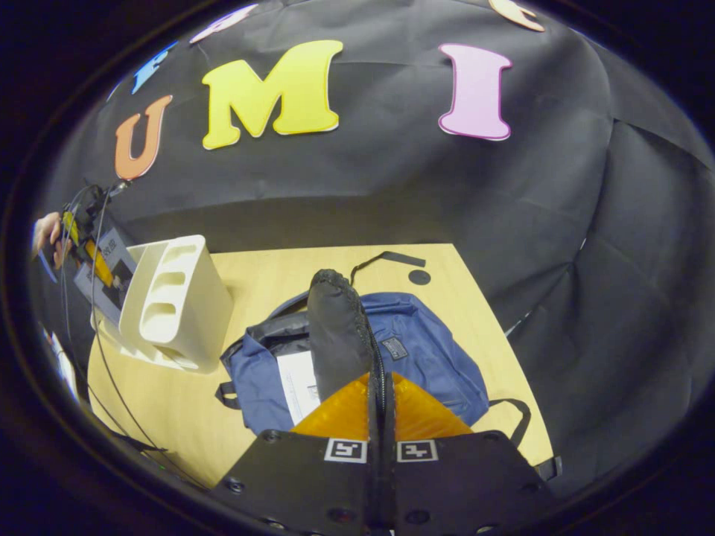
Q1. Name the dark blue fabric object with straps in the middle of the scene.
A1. A backpack

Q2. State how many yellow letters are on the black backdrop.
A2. There is one yellow letter on the backdrop.

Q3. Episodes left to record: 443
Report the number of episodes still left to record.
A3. 443 episodes

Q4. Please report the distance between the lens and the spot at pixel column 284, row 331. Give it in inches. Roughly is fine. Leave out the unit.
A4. 17

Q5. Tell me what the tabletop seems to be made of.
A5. Light-coloured wood

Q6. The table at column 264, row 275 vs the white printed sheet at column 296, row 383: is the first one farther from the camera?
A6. yes

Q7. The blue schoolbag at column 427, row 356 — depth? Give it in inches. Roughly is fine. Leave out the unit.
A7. 16

